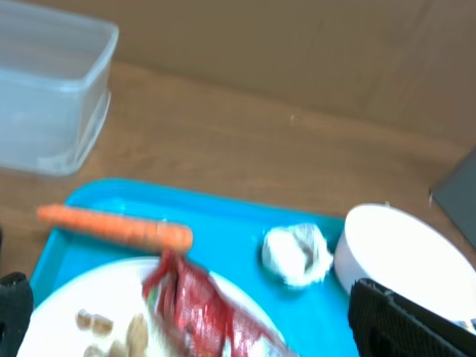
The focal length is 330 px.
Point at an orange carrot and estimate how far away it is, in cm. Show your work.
Pixel: (148, 234)
Opposite edges: (37, 216), (192, 241)
Apparent size = sqrt((192 - 37)^2 + (241 - 216)^2) = 157 px
Real size: about 12.5 cm
Distance = focal length * real size / apparent size = 330 * 12.5 / 157 = 26.3 cm
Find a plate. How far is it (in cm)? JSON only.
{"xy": [103, 291], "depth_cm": 24.2}
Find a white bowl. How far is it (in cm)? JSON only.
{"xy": [392, 250], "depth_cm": 32.0}
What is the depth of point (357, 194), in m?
0.437
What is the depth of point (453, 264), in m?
0.303
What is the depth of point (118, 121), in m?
0.440
